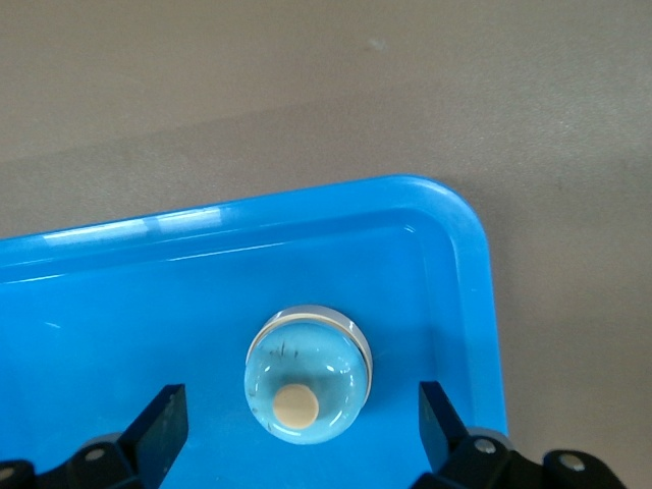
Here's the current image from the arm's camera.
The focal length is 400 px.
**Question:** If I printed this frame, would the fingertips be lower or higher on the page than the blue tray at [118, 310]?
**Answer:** In the frame, the fingertips appear lower than the blue tray at [118, 310].

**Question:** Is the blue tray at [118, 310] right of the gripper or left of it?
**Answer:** For the blue tray at [118, 310], it's left.

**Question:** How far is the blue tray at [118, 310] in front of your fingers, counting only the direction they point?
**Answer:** Something like 2.3 inches.

